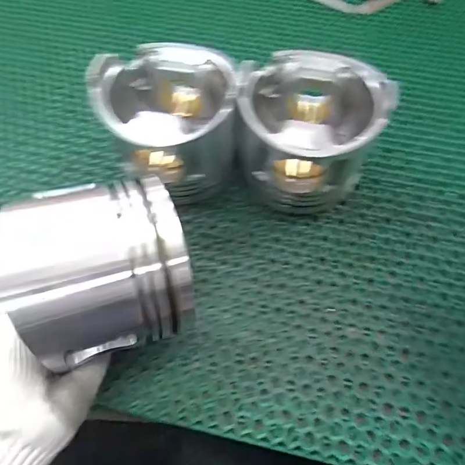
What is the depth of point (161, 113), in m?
0.263
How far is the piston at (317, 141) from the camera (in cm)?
30.8
